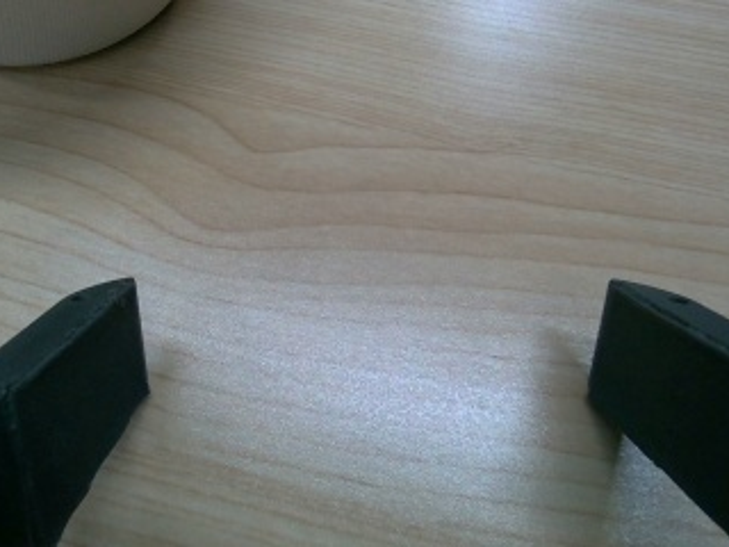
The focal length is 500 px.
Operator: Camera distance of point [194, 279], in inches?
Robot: About 4.2 in.
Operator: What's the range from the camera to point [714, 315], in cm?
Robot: I'd estimate 7.4 cm.
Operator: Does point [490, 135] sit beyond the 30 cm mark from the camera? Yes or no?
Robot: No
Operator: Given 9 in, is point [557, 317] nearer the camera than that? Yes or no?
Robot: Yes
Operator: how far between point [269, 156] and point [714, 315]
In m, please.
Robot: 0.096 m
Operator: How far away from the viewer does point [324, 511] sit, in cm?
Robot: 8.9 cm from the camera.
